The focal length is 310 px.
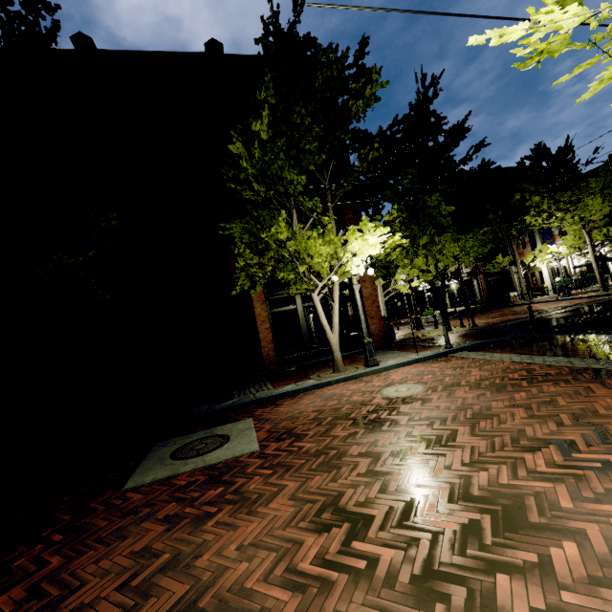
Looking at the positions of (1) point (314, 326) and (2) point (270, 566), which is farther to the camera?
(1) point (314, 326)

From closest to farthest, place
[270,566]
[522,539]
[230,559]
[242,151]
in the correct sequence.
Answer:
[522,539] → [270,566] → [230,559] → [242,151]

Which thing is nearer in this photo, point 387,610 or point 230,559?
point 387,610

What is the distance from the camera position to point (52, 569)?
3.02 meters

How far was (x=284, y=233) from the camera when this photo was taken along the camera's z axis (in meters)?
8.20

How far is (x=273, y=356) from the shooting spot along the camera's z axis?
1296 cm

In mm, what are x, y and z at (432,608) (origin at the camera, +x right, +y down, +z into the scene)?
(789, 1884, 1905)

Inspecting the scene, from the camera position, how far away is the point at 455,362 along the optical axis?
27.8ft

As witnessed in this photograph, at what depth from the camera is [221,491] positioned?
3908 mm

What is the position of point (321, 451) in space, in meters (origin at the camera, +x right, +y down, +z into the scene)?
(0.23, 2.13, 4.48)

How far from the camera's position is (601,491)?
2.60 m

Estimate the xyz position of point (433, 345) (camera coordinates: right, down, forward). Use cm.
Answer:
(477, 148, 1145)

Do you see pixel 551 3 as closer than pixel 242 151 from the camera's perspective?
Yes

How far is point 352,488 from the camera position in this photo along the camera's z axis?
3.39m

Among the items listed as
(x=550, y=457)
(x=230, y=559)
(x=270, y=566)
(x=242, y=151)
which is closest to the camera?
(x=270, y=566)

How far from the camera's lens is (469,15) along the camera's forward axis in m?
3.63

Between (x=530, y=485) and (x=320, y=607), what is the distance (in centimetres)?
218

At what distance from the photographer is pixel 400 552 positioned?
238 centimetres

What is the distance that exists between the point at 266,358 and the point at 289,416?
6473 millimetres

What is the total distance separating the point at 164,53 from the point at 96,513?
16267mm

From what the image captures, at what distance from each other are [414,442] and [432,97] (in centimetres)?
1520

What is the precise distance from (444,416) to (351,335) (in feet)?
41.4

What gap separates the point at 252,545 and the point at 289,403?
4.90 meters
